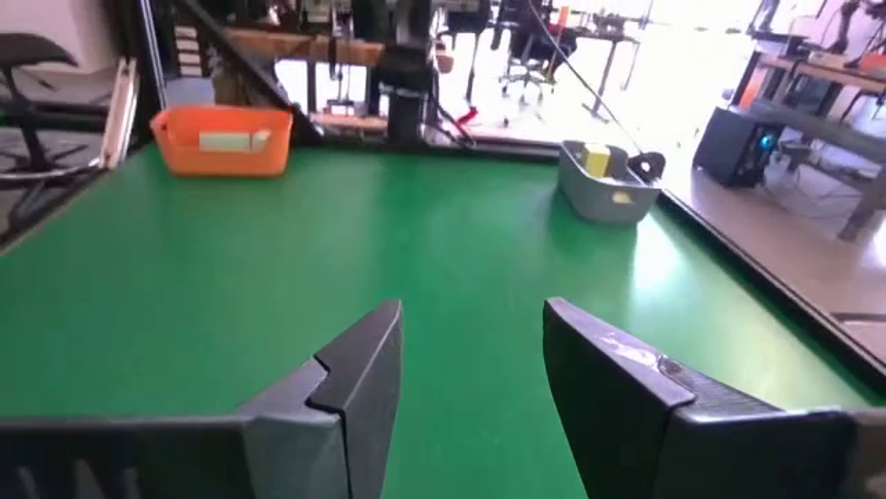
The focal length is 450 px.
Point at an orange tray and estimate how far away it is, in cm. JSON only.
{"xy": [186, 125], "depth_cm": 57.8}
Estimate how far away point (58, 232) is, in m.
0.415
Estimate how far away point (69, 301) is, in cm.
34.0
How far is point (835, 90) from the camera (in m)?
2.658
